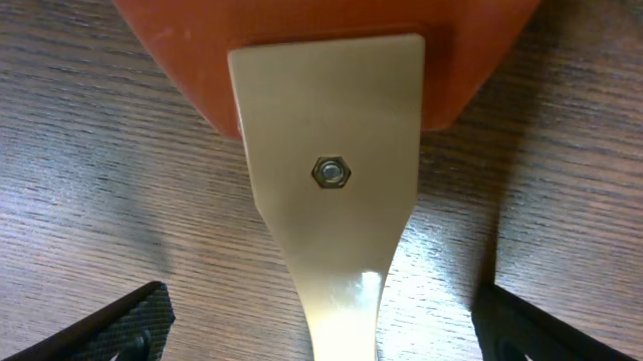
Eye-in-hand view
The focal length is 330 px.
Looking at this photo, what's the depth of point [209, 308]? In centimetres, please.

11 cm.

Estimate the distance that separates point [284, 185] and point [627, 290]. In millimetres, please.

101 mm.

